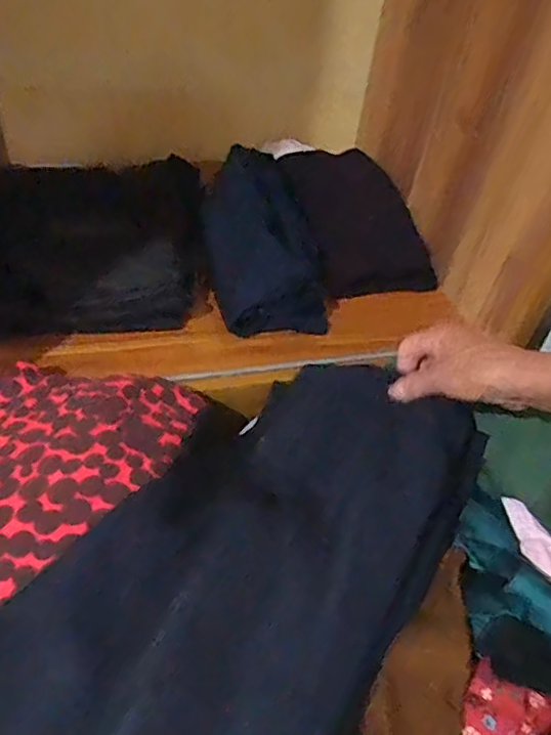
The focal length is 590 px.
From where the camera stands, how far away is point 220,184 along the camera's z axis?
26.61 inches

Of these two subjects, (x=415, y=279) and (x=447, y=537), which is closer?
(x=447, y=537)

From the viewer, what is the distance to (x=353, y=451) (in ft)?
1.569

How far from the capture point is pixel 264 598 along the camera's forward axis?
383 mm

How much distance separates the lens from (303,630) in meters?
0.366

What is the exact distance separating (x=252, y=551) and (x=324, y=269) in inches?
15.70

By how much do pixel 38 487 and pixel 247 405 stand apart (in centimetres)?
22.8

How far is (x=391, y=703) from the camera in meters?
0.342

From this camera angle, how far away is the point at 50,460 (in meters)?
0.433

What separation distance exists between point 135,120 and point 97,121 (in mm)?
54

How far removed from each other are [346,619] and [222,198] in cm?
47.1

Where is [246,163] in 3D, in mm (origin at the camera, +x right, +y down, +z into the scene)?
(-36, -253, 724)

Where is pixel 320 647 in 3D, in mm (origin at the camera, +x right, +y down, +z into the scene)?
(27, 171, 358)

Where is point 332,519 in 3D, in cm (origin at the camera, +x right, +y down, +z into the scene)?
(4.1, 11.1, 42.7)

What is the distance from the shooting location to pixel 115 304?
62.0 cm

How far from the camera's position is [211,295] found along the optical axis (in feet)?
2.122

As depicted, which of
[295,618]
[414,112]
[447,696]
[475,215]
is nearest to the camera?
[447,696]

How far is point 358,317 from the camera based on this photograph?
0.676 meters

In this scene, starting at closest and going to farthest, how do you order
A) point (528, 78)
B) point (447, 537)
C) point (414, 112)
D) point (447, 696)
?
point (447, 696)
point (447, 537)
point (528, 78)
point (414, 112)

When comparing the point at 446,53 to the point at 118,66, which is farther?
the point at 118,66

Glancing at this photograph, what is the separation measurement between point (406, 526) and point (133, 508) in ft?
0.631

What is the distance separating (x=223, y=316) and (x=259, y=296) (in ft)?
0.153
